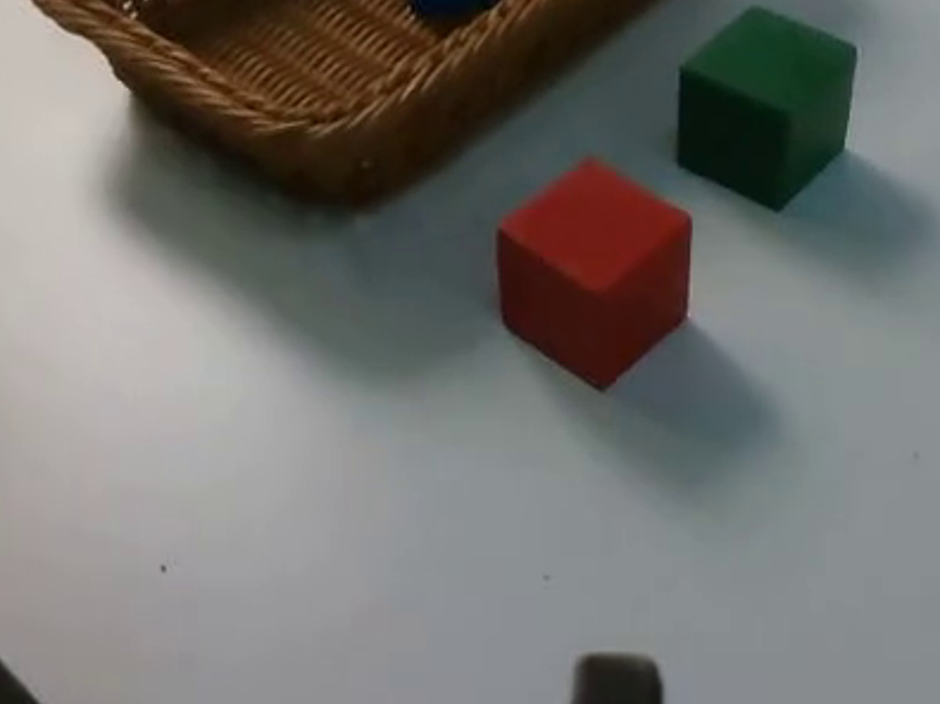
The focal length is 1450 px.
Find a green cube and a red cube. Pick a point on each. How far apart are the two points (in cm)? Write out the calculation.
Green cube: pixel (765, 91), depth ≈ 54.8 cm
Red cube: pixel (591, 250), depth ≈ 49.2 cm
Difference in the image plane ≈ 9.3 cm
Depth difference = 54.8 - 49.2 = 5.6 cm
Straight-line distance = √(difference in the image plane² + depth difference²) = √(9.3² + 5.6²) = 10.9 cm
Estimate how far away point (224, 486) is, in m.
0.494
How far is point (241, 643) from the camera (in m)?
0.453
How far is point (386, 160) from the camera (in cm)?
57.0
